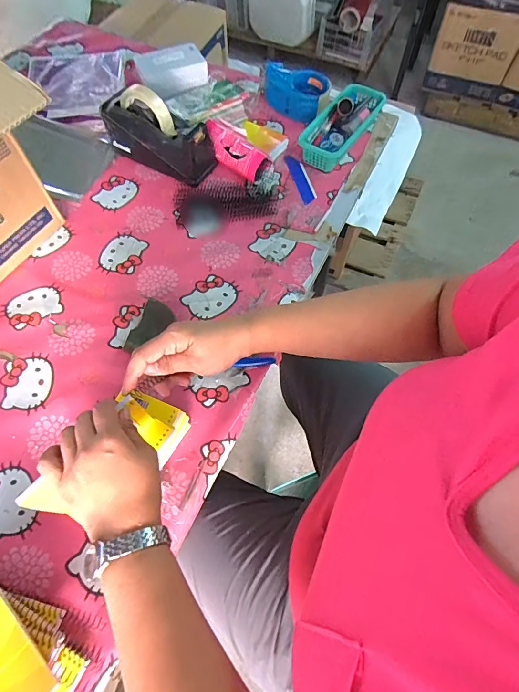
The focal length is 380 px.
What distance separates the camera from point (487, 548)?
0.19 meters

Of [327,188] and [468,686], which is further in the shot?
[327,188]

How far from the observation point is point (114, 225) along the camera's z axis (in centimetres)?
68.0

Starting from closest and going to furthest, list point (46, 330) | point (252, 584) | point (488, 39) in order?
point (252, 584) < point (46, 330) < point (488, 39)

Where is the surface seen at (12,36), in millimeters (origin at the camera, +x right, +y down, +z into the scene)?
(-807, -1008, 1243)

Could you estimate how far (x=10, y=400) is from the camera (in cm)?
53.0

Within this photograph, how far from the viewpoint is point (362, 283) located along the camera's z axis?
1.39 metres

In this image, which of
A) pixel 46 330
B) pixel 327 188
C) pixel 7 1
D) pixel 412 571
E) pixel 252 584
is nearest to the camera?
pixel 412 571

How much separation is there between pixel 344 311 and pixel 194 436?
25.9 centimetres

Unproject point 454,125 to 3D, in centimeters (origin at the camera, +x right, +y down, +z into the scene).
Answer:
(95.5, -107.9, 186.7)

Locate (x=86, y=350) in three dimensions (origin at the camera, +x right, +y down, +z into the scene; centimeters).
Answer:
(-25.8, 0.7, 56.6)

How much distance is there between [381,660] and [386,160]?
133.3cm

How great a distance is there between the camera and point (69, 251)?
65.0cm

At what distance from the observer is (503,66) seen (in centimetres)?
161.3

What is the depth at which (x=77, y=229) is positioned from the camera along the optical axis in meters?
0.67

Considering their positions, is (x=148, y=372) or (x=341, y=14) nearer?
(x=148, y=372)

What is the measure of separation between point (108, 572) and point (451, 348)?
1.239ft

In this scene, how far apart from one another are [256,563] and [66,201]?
2.198 ft

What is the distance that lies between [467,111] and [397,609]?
2.25 metres

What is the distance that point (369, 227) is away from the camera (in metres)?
1.12

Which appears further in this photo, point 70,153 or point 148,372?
point 70,153

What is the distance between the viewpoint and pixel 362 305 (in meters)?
0.40

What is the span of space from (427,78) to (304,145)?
1.55 meters
